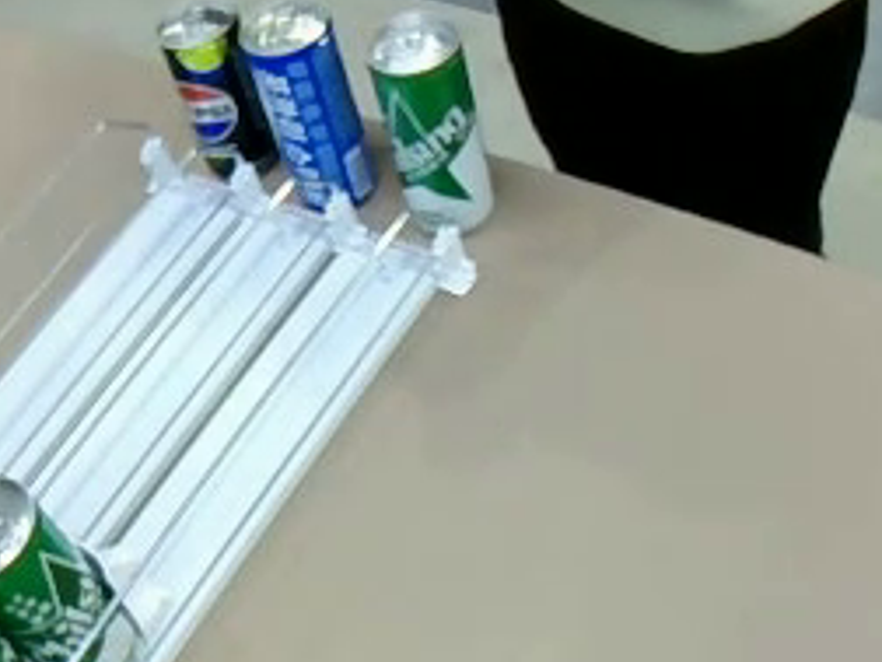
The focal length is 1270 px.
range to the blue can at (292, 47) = 664 millimeters.
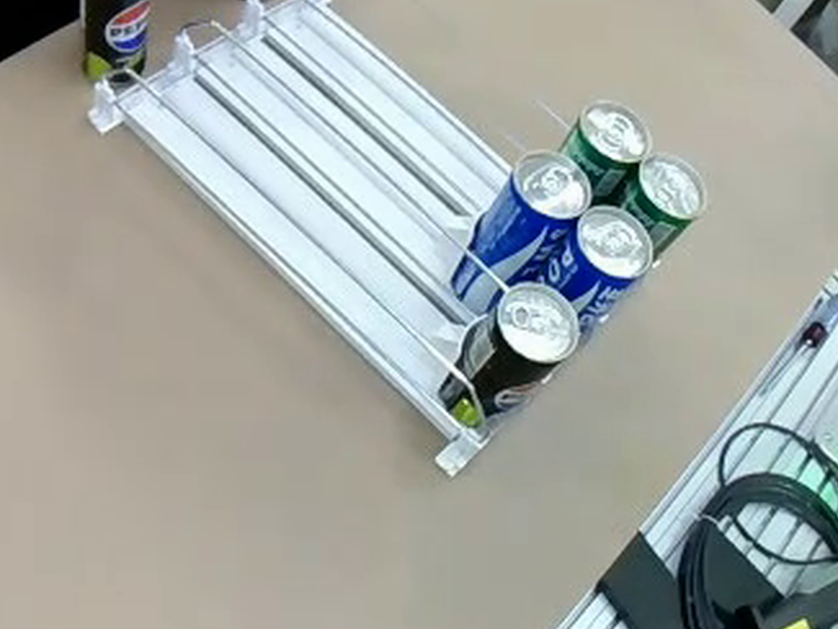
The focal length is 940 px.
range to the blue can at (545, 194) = 552 millimeters.
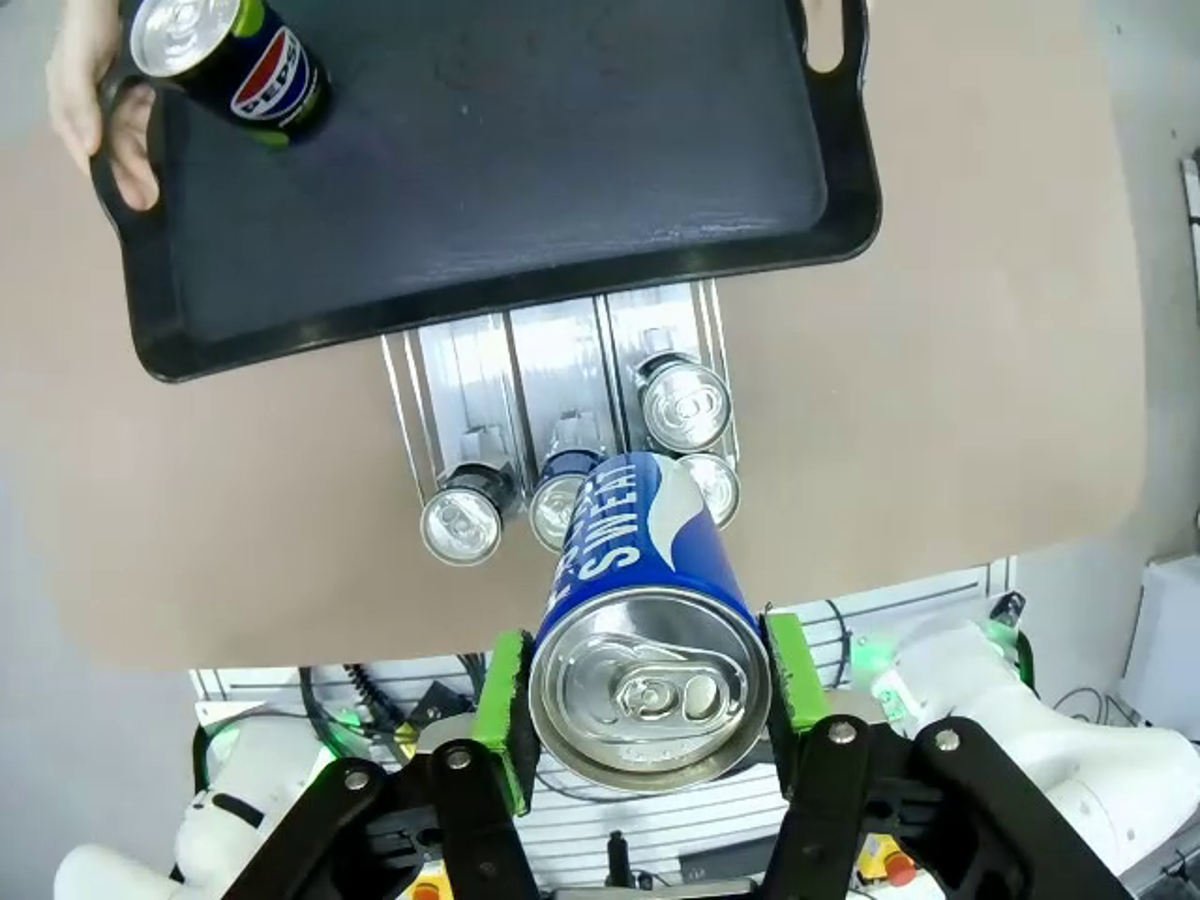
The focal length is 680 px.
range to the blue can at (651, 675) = 130 millimeters.
